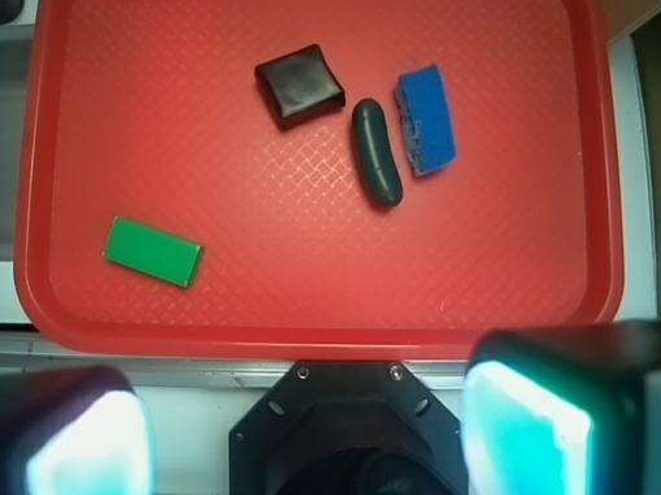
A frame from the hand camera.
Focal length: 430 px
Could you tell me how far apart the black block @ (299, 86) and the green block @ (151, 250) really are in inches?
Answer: 5.6
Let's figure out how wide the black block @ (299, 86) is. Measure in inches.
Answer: 1.8
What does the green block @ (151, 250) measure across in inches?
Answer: 1.2
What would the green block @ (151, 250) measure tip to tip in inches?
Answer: 2.4
